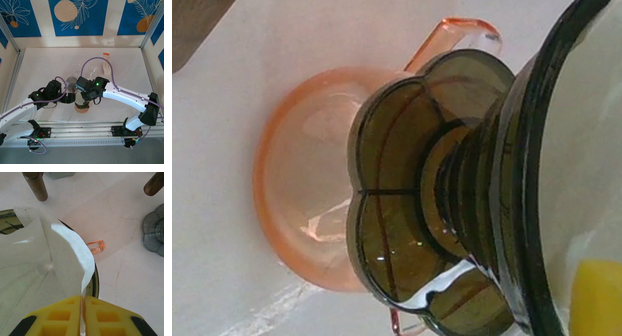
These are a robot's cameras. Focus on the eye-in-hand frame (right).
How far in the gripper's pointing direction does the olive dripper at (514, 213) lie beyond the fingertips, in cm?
0.5 centimetres.
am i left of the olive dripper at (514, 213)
Yes.
